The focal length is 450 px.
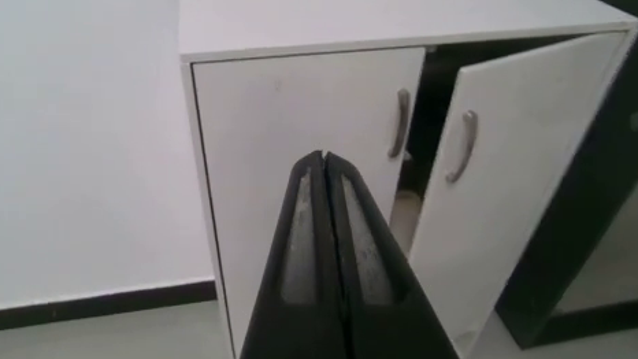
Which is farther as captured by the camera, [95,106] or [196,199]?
[196,199]

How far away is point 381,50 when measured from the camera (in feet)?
1.659

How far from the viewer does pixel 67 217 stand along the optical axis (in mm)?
920

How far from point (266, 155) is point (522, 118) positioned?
354 millimetres

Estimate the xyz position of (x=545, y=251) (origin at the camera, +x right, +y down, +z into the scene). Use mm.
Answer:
(498, 160, 1022)

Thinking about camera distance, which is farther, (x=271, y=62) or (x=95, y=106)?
(x=95, y=106)

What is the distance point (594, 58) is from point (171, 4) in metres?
0.615

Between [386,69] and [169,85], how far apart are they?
44.4 cm

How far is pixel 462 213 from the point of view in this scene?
73.1 cm

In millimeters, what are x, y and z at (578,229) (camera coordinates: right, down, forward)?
(514, 100, 925)

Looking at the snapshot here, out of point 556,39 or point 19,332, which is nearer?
point 556,39

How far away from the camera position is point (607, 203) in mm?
855

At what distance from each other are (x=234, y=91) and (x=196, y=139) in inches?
2.73

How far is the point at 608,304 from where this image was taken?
110.4 cm

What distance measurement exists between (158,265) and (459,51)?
33.46 inches

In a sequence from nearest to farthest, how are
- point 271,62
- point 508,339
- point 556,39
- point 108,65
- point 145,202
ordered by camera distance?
point 271,62
point 556,39
point 108,65
point 145,202
point 508,339

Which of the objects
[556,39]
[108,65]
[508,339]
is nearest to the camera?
[556,39]

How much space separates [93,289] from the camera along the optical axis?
3.523 ft

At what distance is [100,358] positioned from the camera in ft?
3.438

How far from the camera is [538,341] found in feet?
3.768

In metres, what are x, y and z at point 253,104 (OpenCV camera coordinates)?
(-0.074, -0.084, 0.502)

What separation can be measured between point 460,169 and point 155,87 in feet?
1.757

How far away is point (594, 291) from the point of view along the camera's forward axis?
40.65 inches
